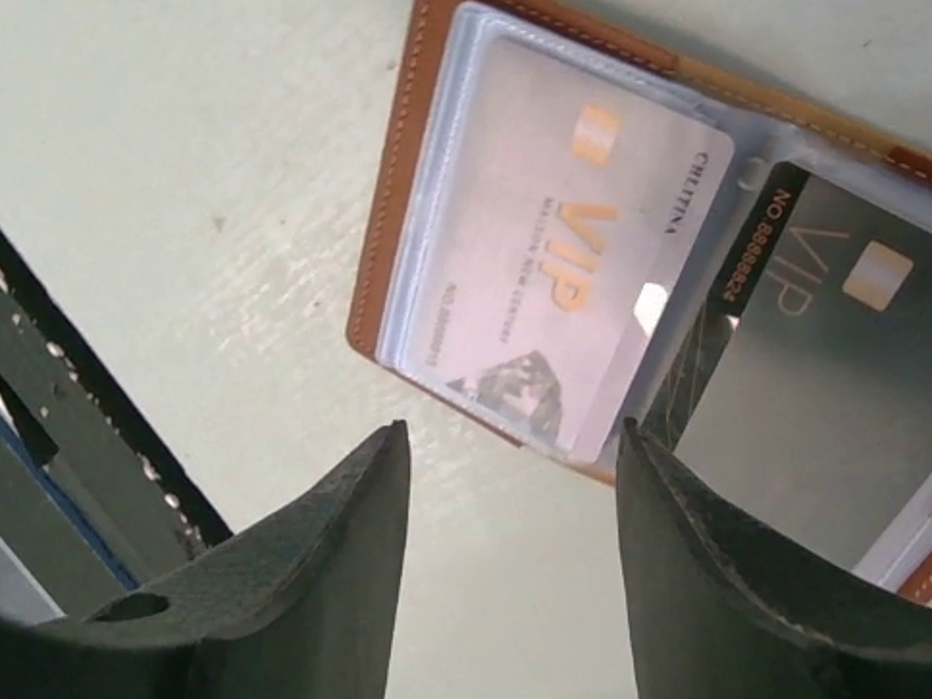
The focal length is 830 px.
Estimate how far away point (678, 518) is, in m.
0.098
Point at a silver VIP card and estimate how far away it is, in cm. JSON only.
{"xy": [582, 176], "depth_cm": 17.0}
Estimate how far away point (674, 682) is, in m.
0.092
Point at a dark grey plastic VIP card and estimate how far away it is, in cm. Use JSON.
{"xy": [867, 334], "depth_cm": 15.6}
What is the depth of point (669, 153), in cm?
16.1
